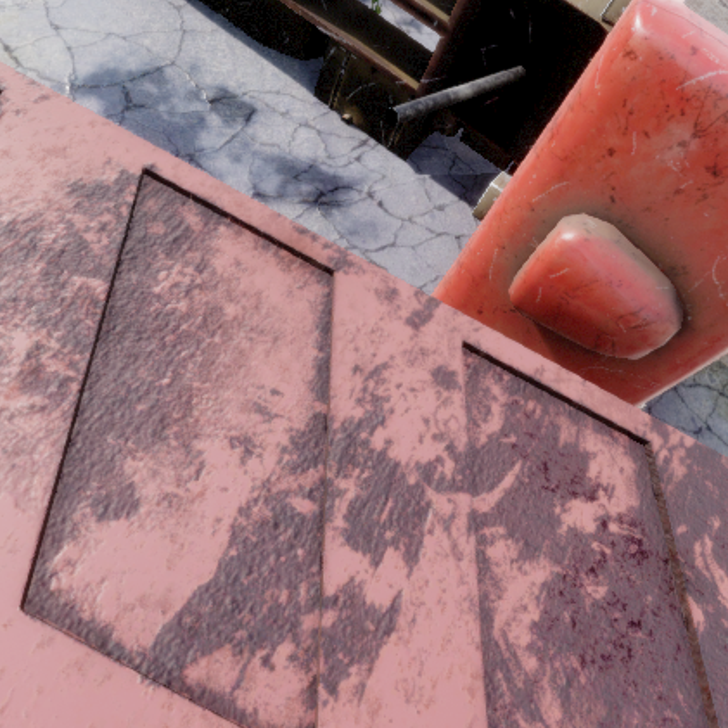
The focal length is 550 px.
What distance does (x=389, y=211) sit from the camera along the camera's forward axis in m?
6.03

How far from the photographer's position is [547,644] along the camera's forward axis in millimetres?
1416

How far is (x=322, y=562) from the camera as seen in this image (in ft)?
4.44

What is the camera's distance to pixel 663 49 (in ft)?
8.86

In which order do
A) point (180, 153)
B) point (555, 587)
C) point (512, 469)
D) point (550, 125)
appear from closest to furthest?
point (555, 587) → point (512, 469) → point (550, 125) → point (180, 153)

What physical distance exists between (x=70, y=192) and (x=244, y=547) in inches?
43.8

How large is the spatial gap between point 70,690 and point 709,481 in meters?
1.76

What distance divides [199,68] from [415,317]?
5.96 meters

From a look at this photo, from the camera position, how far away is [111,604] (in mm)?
1229

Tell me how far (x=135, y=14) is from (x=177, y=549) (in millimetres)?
7143

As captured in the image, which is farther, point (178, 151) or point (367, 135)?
point (367, 135)

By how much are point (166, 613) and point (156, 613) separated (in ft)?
0.07

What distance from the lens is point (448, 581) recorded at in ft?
4.55

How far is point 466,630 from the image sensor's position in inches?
53.2

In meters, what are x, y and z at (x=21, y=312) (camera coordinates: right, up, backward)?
(-0.87, 0.13, -1.41)

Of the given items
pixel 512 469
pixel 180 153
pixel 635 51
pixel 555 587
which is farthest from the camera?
pixel 180 153

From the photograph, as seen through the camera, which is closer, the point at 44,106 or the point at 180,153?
the point at 44,106

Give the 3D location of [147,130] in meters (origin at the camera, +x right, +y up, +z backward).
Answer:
(-2.25, 2.44, -5.70)

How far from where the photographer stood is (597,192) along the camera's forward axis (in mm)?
3266

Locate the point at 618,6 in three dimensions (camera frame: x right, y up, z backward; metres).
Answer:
(1.93, 2.73, -4.08)

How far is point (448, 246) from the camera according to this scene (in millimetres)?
6025

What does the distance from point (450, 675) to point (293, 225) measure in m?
1.30

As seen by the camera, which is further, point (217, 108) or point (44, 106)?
point (217, 108)
